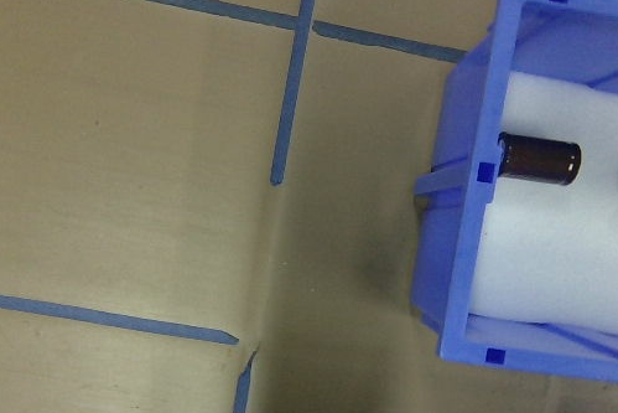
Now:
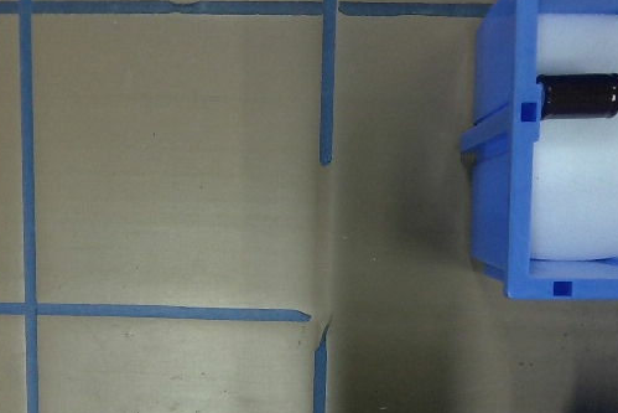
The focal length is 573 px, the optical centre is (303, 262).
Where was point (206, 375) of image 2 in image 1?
[118, 387]
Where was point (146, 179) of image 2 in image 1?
[83, 170]
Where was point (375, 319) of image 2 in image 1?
[305, 352]
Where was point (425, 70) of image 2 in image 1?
[391, 105]
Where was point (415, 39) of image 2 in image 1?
[386, 72]
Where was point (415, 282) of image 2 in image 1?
[351, 319]
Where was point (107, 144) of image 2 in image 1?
[44, 126]
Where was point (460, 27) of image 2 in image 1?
[432, 68]
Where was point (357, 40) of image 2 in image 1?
[327, 63]
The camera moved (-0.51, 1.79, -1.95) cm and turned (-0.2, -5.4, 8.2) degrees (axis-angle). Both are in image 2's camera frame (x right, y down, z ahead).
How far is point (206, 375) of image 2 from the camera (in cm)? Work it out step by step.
In image 1: (118, 387)
Lens distortion: small
With the camera's turn undone = (118, 387) rotated by (0.2, 5.4, -8.2) degrees = (195, 403)
Disparity in y = 403 − 375 = 28 px
Pixels from centre = 403 − 262 = 141 px
Depth = (focal length × move down − pixels from centre × move ahead) / disparity = (573 × 1.79 − 141 × (-1.95)) / 28 = (1025.67 − (-274.95)) / 28 = 1300.62 / 28 = 46.5 cm
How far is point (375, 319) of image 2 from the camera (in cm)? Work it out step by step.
In image 1: (305, 352)
Lens distortion: small
With the camera's turn undone = (305, 352) rotated by (0.2, 5.4, -8.2) degrees = (372, 345)
Disparity in y = 345 − 319 = 26 px
Pixels from centre = 345 − 262 = 83 px
Depth = (focal length × move down − pixels from centre × move ahead) / disparity = (573 × 1.79 − 83 × (-1.95)) / 26 = (1025.67 − (-161.85)) / 26 = 1187.52 / 26 = 45.7 cm
